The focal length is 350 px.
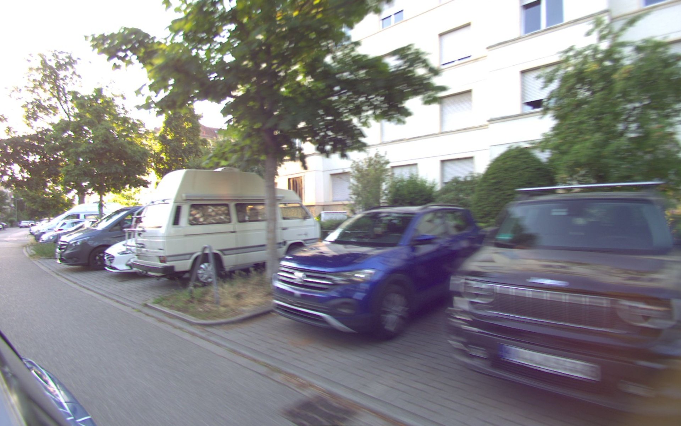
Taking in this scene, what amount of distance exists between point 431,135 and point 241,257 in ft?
40.8

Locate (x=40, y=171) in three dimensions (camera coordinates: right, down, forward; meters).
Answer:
(-18.05, -2.42, 21.67)

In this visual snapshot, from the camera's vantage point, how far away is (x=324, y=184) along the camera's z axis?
22.1 metres

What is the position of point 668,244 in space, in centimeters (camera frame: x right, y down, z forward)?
(273, 26, 291)

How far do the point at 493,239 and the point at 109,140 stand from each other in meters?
15.1

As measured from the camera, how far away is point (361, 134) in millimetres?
6447

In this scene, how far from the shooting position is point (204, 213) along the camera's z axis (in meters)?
7.58

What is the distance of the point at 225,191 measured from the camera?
26.2ft

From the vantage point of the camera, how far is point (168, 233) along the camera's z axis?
22.5 ft

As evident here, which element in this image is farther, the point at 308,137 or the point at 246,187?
the point at 246,187

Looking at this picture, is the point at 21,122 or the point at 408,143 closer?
the point at 408,143

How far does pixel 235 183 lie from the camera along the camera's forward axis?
8224 millimetres

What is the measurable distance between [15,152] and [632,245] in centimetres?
2926

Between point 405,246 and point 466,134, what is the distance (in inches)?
527

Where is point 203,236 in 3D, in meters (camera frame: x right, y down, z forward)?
(-2.74, 0.50, 7.33)

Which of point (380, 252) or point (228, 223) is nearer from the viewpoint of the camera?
point (380, 252)

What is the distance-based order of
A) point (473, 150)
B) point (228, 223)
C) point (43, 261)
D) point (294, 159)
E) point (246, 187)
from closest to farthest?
1. point (294, 159)
2. point (228, 223)
3. point (246, 187)
4. point (43, 261)
5. point (473, 150)

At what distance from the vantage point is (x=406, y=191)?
13776 millimetres

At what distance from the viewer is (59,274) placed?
32.8 ft

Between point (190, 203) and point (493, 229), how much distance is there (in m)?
5.85

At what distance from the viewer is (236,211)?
8.12m

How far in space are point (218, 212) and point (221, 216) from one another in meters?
0.14

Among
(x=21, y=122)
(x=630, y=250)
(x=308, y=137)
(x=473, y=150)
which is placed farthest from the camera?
(x=21, y=122)
